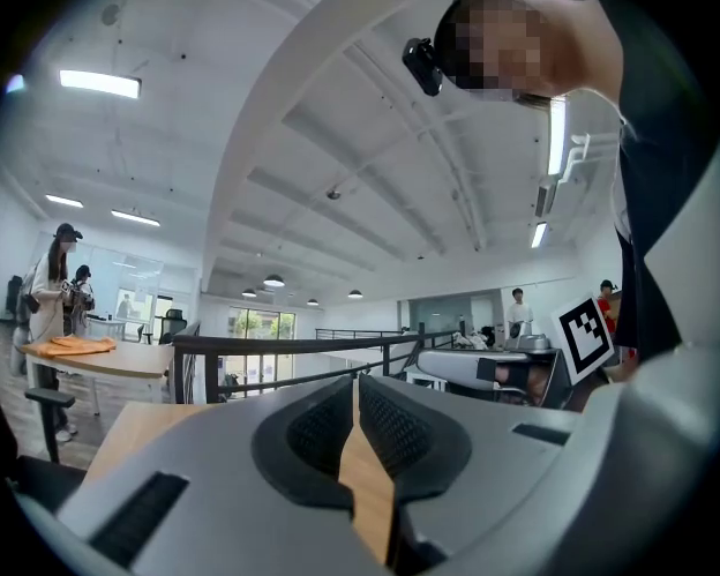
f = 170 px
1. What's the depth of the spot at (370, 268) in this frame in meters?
7.44
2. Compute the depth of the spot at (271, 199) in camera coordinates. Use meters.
3.44
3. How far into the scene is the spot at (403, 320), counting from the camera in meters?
6.70
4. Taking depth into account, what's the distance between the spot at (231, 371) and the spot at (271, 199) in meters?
7.97
